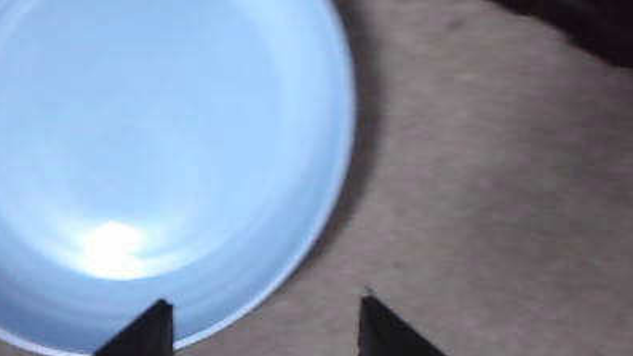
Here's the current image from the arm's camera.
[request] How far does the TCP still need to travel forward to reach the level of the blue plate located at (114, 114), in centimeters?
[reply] Looks like 20.4 centimeters.
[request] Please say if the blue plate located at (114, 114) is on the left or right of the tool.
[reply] Hmm, left.
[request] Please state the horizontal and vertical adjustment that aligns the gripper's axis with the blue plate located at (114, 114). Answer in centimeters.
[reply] It's 6.7 centimeters left and 3.0 centimeters down in the gripper's frame.
